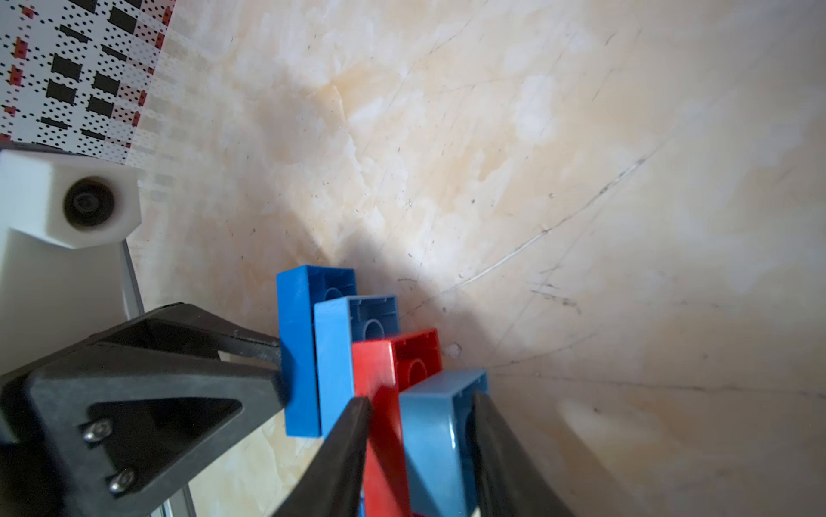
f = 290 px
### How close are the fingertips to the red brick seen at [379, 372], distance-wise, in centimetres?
Approx. 1.9 cm

